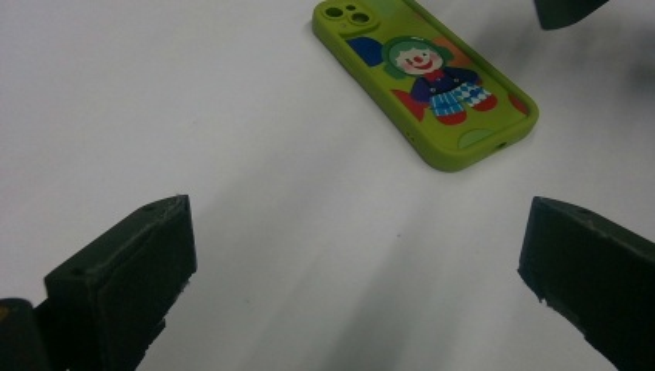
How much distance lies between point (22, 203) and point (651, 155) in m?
0.333

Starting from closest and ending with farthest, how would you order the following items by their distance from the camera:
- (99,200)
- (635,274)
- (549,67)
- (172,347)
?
1. (635,274)
2. (172,347)
3. (99,200)
4. (549,67)

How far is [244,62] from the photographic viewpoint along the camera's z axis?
21.7cm

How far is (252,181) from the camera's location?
6.69 inches

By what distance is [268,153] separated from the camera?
17.9 cm

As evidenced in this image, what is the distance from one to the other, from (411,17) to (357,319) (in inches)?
7.91

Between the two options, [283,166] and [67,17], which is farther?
[67,17]

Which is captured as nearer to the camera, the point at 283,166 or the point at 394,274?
the point at 394,274

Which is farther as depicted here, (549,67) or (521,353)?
(549,67)

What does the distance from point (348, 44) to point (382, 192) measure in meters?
0.104

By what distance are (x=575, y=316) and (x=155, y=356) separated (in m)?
0.137

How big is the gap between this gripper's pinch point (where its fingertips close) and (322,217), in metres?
0.050

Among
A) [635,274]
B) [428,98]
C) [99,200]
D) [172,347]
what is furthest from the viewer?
[428,98]

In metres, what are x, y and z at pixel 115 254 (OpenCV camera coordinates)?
(-0.040, 0.013, 0.063)

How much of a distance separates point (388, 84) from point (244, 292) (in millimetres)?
136

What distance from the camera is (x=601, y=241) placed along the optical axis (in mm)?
63

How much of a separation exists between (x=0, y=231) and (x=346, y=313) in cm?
16.1

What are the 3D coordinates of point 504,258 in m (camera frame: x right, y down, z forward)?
(0.081, 0.034, 0.154)

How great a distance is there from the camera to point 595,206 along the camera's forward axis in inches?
6.73

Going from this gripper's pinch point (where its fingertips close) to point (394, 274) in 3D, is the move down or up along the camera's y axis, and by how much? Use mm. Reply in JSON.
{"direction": "down", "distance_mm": 32}

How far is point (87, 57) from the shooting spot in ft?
0.704

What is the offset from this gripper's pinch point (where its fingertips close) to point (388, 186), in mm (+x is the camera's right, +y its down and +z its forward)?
(21, -7, 58)

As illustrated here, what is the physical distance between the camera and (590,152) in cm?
18.9

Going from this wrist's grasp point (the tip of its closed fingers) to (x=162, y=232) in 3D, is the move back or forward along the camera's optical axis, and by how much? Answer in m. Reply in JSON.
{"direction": "back", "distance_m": 0.038}

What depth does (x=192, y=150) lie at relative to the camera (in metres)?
0.178

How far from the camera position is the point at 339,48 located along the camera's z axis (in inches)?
8.39

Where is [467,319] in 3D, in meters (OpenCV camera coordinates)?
(0.058, 0.056, 0.139)
